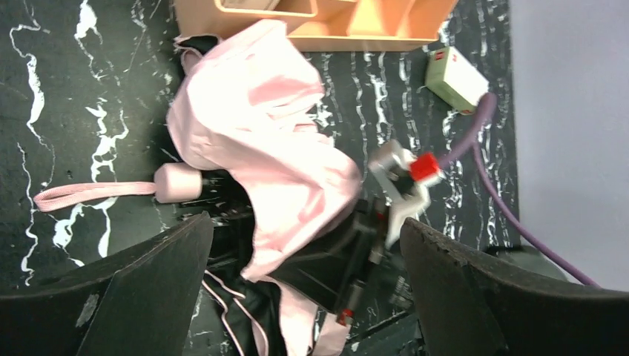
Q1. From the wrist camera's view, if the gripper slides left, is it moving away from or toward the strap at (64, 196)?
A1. toward

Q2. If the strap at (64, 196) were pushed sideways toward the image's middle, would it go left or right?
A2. right

